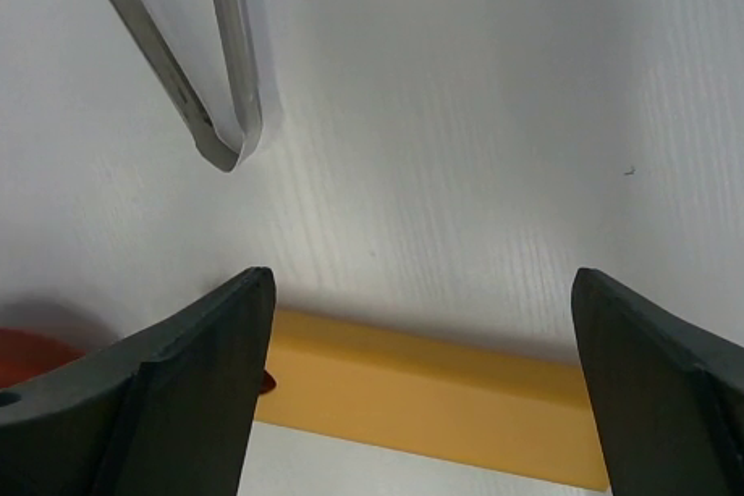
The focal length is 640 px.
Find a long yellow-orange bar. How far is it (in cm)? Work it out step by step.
Pixel: (359, 383)
Opposite edges: (430, 455), (452, 344)
Apparent size = √((452 - 430)² + (455 - 344)²) = 113 px
Real size ≈ 5.1 cm
Distance from the camera = focal length × real size / apparent size = 640 × 5.1 / 113 = 28.9 cm
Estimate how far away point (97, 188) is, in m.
0.29
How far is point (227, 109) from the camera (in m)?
0.28
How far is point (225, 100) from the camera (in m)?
0.27
